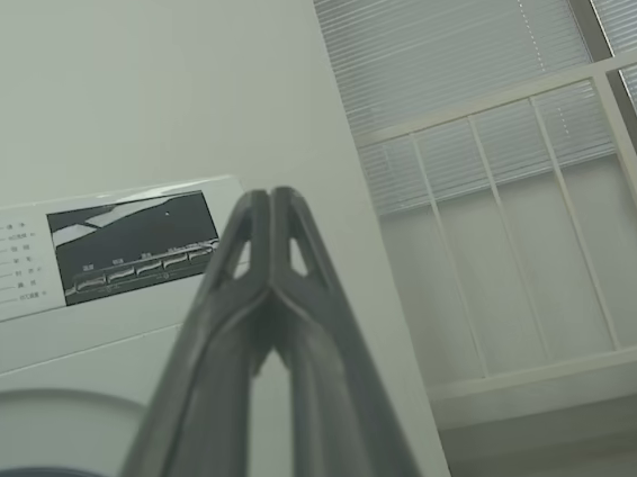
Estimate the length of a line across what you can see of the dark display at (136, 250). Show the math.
Physical span ≈ 8.1 cm
Endpoints: (126, 203), (145, 287)
Apparent span = √((145 − 126)² + (287 − 203)²) = 86 px
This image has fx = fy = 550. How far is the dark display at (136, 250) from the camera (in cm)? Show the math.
Depth = focal length × physical span ÷ apparent span = 550 × 8.1 ÷ 86 = 51.8 cm
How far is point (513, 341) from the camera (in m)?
1.650
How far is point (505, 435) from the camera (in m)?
1.679
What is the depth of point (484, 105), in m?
1.607
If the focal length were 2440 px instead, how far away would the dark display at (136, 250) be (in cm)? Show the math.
Depth = focal length × physical span ÷ apparent span = 2440 × 8.1 ÷ 86 = 229.8 cm
